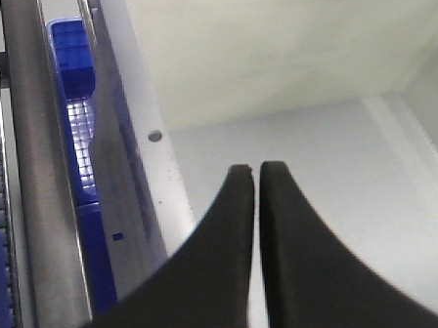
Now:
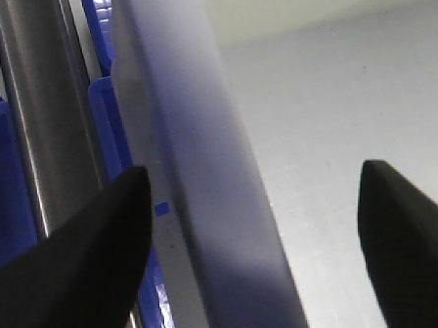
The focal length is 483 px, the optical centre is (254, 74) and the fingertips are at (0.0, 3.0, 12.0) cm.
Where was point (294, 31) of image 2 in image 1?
[222, 122]
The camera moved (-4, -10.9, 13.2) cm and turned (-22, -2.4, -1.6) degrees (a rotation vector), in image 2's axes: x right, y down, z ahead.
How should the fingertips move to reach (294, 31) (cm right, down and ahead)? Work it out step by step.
Same point in image 1: (222, 122)
Lens distortion: small
Without the rotation = (222, 122) rotated by (22, 2.4, 1.6) degrees = (243, -68)
Shift in y = -68 - 31 = -99 px
Pixels from centre = -68 - 74 = -142 px
Depth = (focal length · move down - pixels from centre · move ahead) / shift = (483 · (-10.9) - (-142) · 13.2) / (-99) = (-5264.7 - (-1874.4)) / (-99) = -3390.3 / (-99) = 34.2 cm
Right of the camera = (x - centre x) · depth / focal length = (294 - 254) · 34.2 / 483 = 2.8 cm
Down from the camera = (y - centre y) · depth / focal length = (31 - 74) · 34.2 / 483 = -3.0 cm
From the fingertips = (right, down, depth) - fingertips = (2.8, -3.0, 34.2) - (0.0, 3.0, 12.0) = (2.8, -6.0, 22.2) cm
Is that point where the fingertips would close? no
